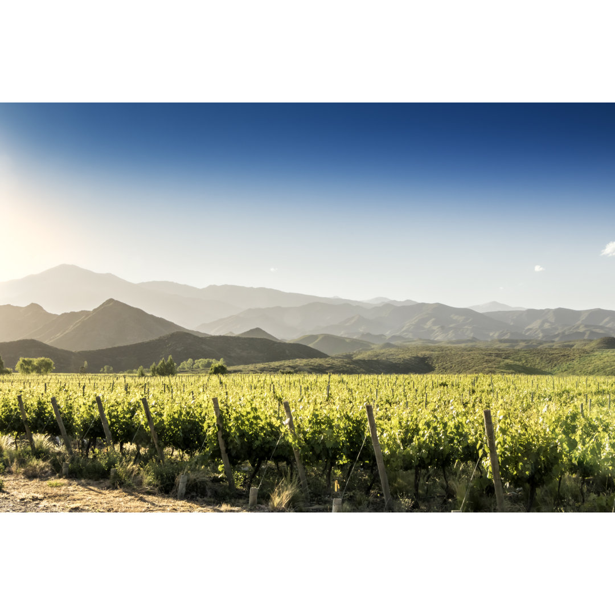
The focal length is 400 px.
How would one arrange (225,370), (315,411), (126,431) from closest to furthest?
(315,411) → (126,431) → (225,370)

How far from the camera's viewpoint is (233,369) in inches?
2968

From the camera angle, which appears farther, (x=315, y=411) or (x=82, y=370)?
(x=82, y=370)

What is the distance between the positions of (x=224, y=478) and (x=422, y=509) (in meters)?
4.15

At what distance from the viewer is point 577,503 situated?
21.9 ft

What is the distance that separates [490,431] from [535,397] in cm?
1366

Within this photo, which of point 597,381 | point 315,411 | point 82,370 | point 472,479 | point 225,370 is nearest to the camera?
point 472,479

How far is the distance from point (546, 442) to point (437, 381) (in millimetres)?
25462

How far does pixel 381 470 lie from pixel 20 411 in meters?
11.8

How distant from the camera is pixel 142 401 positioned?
9.00m

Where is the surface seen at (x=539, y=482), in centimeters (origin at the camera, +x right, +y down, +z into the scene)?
(391, 295, 667)

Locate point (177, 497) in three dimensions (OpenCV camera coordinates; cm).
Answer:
(-246, 360, 751)

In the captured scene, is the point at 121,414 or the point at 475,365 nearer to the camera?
the point at 121,414

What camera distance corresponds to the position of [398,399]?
14234 millimetres

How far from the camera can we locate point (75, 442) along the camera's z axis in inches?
499

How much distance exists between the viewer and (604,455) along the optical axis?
626 cm

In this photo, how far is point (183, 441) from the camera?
983 cm

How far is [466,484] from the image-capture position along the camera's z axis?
733cm

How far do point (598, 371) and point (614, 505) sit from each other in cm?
7653

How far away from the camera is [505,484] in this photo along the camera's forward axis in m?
7.20

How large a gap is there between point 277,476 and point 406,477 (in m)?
2.79

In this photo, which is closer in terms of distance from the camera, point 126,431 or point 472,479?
point 472,479

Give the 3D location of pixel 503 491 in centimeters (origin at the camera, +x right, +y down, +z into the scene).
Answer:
(377, 353, 762)
